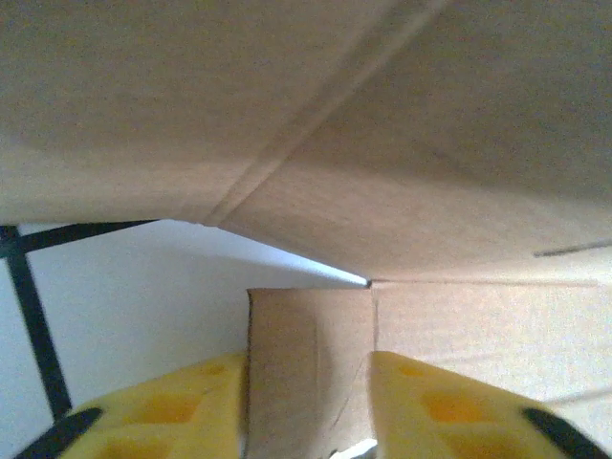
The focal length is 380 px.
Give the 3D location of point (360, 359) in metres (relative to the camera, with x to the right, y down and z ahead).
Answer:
(0.016, 0.037, 0.111)

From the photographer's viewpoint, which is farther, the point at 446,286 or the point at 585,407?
the point at 585,407

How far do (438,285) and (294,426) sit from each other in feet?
0.213

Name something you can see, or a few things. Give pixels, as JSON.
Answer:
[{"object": "overhanging panel", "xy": [382, 143]}]

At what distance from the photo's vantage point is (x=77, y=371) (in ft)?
0.277

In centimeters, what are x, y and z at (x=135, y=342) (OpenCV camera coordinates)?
(-4.1, 2.7, 9.1)

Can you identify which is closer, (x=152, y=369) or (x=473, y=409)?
(x=473, y=409)

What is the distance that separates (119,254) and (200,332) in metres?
0.028

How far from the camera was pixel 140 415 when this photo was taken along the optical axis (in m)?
0.067

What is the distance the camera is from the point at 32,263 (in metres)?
0.084

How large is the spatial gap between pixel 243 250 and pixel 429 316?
2.57 inches

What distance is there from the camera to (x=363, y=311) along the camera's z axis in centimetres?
11.3

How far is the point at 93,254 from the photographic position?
90mm

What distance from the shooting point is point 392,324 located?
0.385 feet

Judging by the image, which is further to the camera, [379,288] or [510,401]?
[379,288]

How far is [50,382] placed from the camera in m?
0.082

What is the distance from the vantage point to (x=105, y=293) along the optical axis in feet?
0.295

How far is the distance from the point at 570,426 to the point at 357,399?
0.193ft
